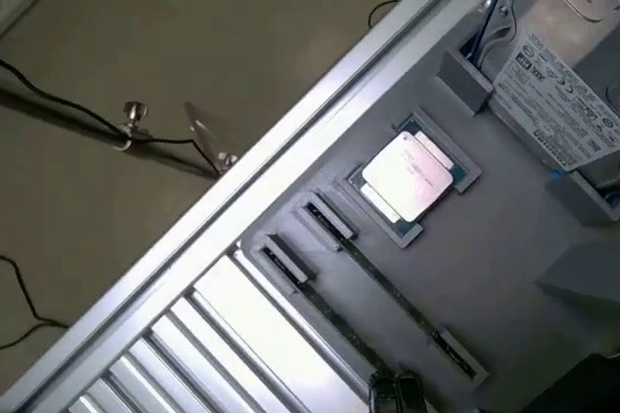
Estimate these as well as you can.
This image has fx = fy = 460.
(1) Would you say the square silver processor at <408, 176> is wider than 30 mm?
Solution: yes
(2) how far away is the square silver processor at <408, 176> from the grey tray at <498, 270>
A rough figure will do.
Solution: Around 8 cm.
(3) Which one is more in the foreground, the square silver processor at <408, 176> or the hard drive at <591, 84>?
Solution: The hard drive, it seems.
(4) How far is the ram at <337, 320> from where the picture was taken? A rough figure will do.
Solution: I'd say 27 cm.
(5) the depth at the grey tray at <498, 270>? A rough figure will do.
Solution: Around 27 cm.
